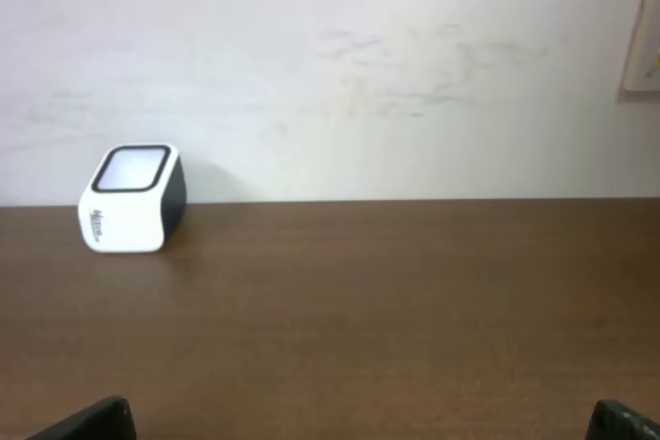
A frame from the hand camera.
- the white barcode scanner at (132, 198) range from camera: 491 millimeters.
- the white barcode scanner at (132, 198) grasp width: 115 millimeters.
